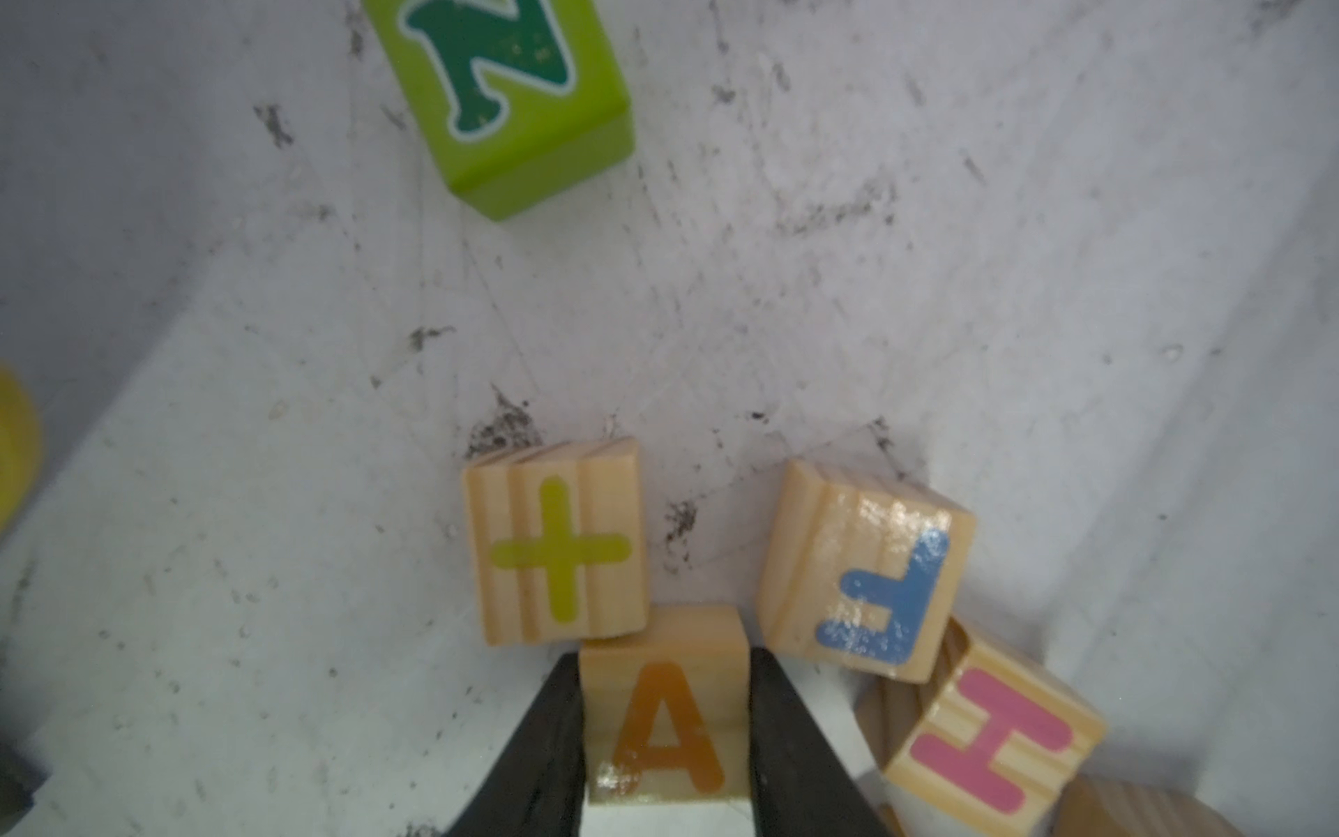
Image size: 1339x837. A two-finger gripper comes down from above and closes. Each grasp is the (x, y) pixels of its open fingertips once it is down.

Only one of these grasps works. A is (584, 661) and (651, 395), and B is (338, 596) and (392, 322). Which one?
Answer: A

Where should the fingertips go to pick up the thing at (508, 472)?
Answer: [[437, 549], [703, 521]]

